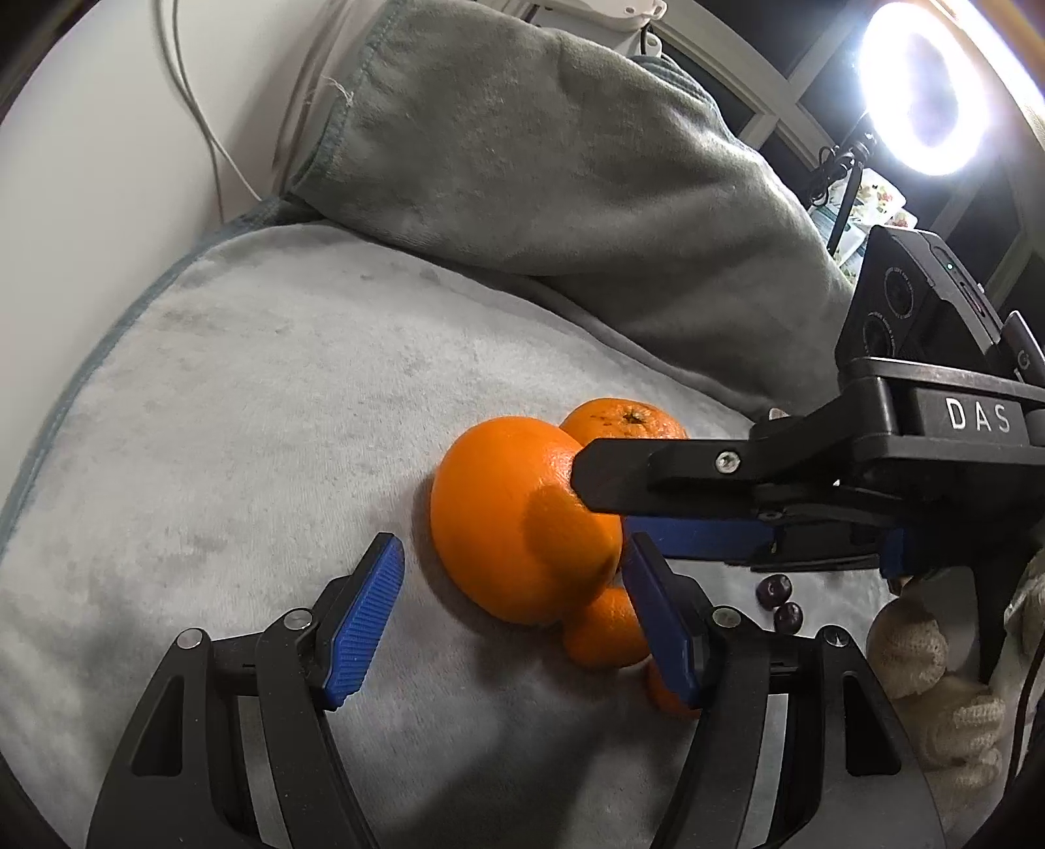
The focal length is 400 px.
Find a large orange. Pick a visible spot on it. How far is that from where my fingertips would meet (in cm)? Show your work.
Where the fingertips would meet: at (513, 538), depth ≈ 13.1 cm
Large orange: at (513, 535), depth ≈ 11.1 cm
Forward = object depth - fingertip depth = 11.1 - 13.1 = -2.0 cm
Right of the fingertips ≈ 0.0 cm
Down from the fingertips ≈ -0.6 cm
Total distance = √(forward² + right² + down²) = √((-2.0)² + 0.0² + (-0.6)²) = 2.1 cm
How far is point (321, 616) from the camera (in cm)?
7.4
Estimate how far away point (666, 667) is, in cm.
7.2
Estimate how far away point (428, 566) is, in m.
0.134
